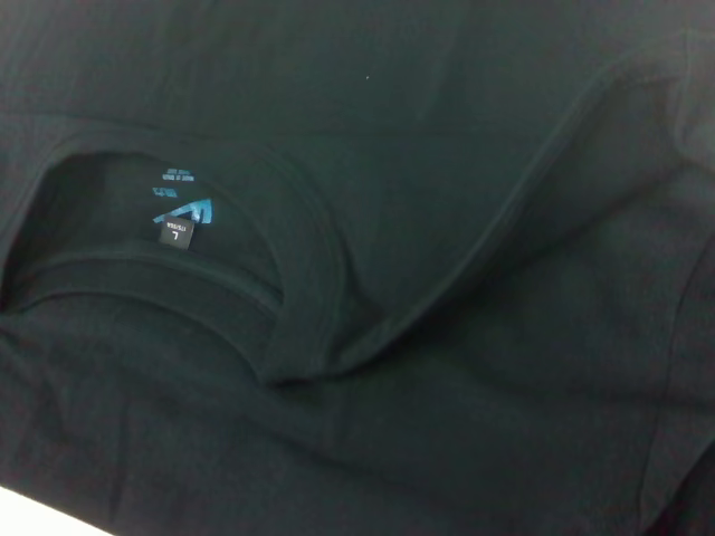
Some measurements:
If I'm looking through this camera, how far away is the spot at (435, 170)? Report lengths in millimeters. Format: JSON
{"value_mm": 276}
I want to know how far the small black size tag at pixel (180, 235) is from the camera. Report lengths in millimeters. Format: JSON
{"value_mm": 318}
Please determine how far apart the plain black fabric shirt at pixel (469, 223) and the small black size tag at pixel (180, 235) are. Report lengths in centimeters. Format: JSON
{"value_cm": 14.0}
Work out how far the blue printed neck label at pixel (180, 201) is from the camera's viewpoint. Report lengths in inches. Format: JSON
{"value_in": 12.8}
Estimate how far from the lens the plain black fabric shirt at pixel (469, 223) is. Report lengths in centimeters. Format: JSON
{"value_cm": 25.9}
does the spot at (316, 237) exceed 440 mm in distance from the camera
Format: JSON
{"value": false}
